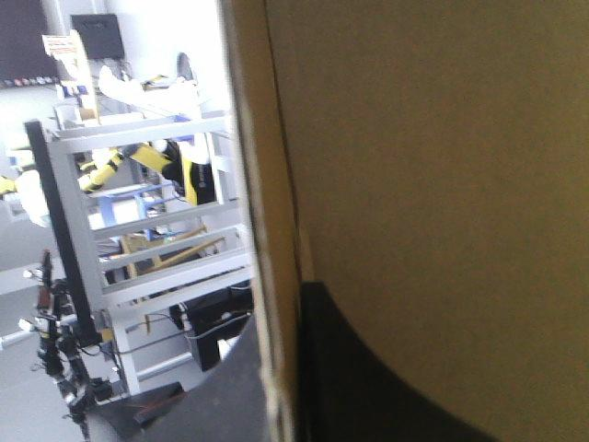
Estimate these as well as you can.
Of the surface at (259, 425) and the surface at (220, 297), nearest the camera position is the surface at (259, 425).
Between the surface at (156, 410) and the surface at (271, 414), the one that lies farther from the camera is the surface at (156, 410).
Between the surface at (141, 287) and the surface at (225, 319), the greater distance from the camera belongs to the surface at (225, 319).
The depth of the surface at (166, 223) is two hundred ninety centimetres.
Taking depth into account, the surface at (141, 287) and the surface at (225, 319) are fifty-six centimetres apart.
The vector from the surface at (271, 414) to the surface at (156, 410) has a length of one hundred ninety-five centimetres.
